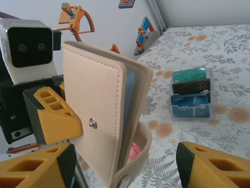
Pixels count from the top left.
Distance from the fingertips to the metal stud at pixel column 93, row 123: 4 cm.
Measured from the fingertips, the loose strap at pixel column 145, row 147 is 3 cm away.
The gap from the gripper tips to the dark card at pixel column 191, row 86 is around 34 cm.
